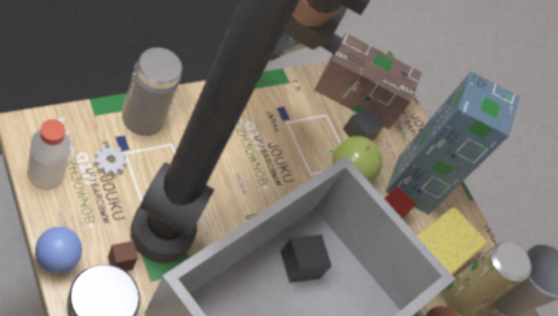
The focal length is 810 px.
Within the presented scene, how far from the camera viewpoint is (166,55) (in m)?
1.041

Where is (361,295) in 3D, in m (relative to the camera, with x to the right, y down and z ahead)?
(0.108, 0.182, 1.098)

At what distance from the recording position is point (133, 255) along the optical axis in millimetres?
985

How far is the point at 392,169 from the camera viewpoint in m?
1.229

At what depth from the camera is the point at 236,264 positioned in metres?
1.062

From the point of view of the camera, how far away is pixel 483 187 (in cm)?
217.3

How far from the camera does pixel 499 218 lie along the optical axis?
2136 mm

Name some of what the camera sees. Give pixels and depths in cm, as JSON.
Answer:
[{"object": "jar", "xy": [152, 91], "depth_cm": 102.8}, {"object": "can", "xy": [487, 279], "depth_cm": 104.9}, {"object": "block", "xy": [364, 124], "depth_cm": 120.6}]

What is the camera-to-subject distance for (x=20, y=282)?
1650mm

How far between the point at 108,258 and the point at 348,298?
0.320 m

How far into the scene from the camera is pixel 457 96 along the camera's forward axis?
106.6cm

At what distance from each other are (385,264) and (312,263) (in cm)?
10.2

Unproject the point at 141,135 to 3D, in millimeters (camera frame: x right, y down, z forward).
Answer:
(-189, -31, 1112)
